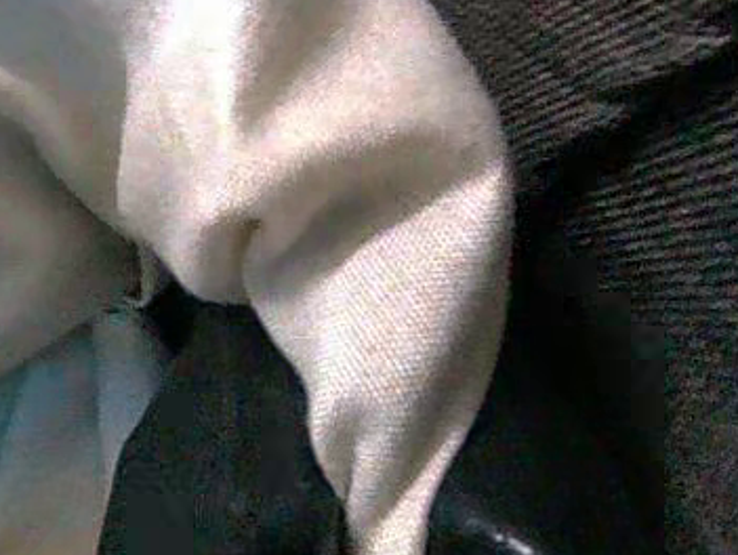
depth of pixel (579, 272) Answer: Approx. 0.076 metres.
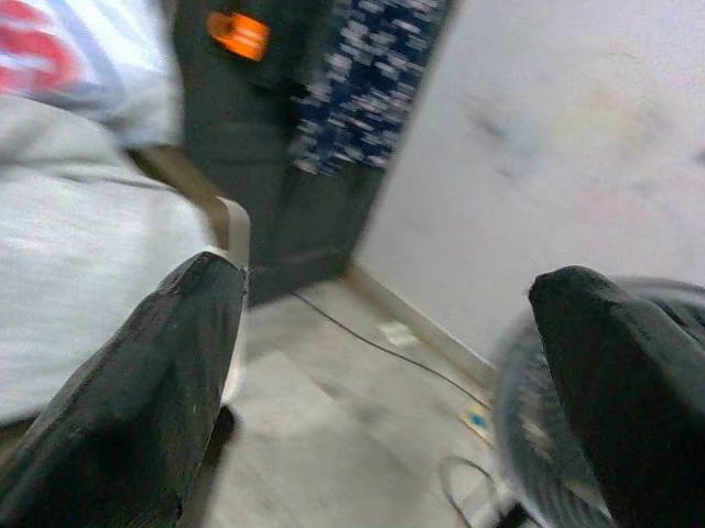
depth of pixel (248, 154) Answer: Approx. 0.966 metres.
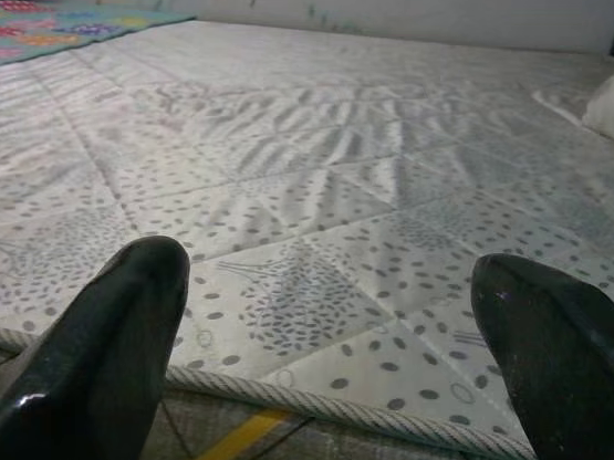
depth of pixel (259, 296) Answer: Approx. 0.260 metres.
